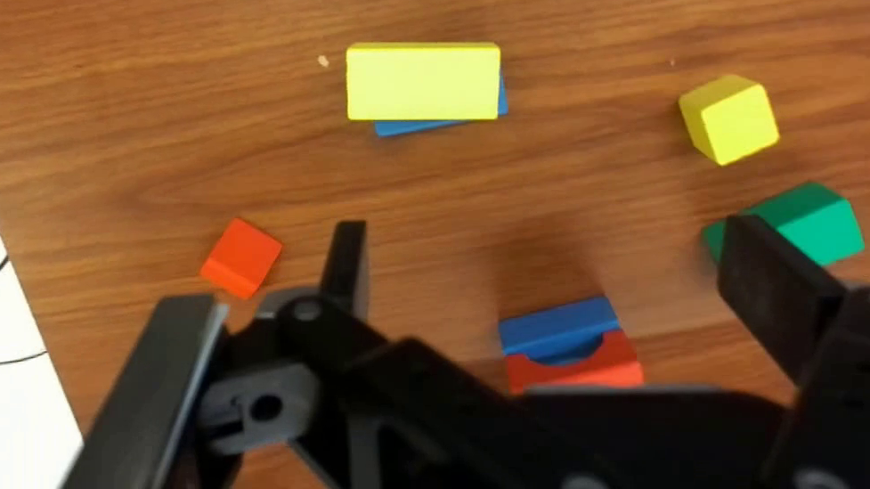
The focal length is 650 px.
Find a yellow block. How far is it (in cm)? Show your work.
Location: (411, 80)
Edges: (346, 81), (499, 81)
Apparent size = 499 − 346 = 153 px
Actual size ≈ 6.2 cm
Depth = focal length × actual size ÷ apparent size = 650 × 6.2 ÷ 153 = 26.3 cm
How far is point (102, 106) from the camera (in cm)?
32.1
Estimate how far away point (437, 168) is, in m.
0.329
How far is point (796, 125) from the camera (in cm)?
31.9
